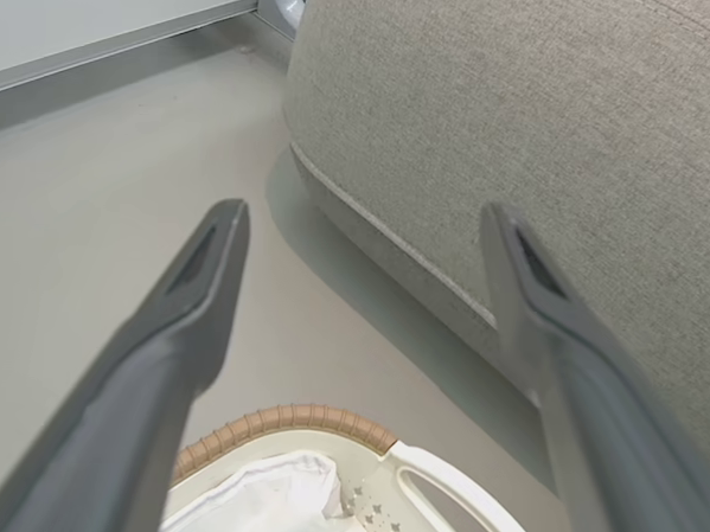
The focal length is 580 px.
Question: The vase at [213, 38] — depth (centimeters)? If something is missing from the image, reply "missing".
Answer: missing

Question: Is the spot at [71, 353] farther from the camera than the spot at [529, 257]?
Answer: Yes

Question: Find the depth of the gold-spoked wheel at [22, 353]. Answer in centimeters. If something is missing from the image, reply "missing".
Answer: missing

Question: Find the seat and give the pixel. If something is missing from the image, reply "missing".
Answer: [657, 111]

